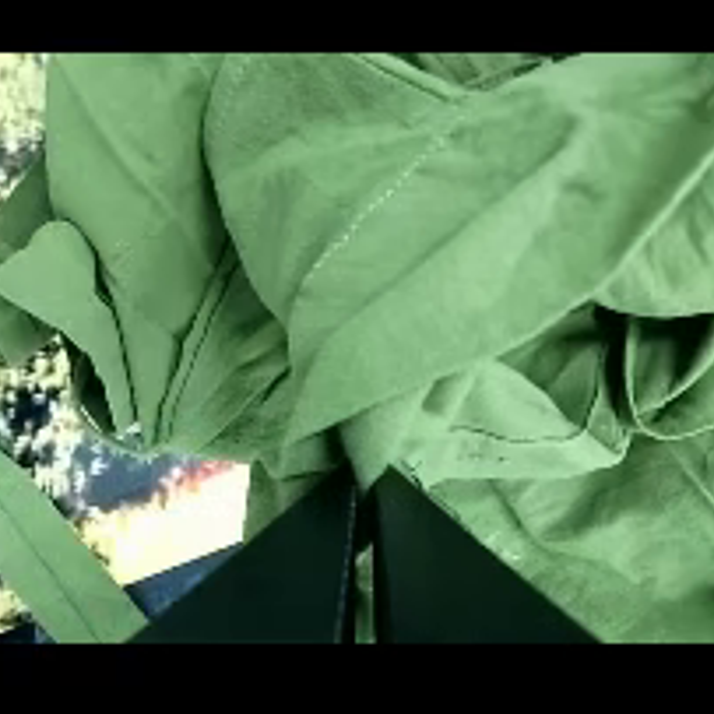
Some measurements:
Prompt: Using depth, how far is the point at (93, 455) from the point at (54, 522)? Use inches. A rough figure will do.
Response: around 1 in

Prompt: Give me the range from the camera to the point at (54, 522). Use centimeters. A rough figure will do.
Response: around 30 cm

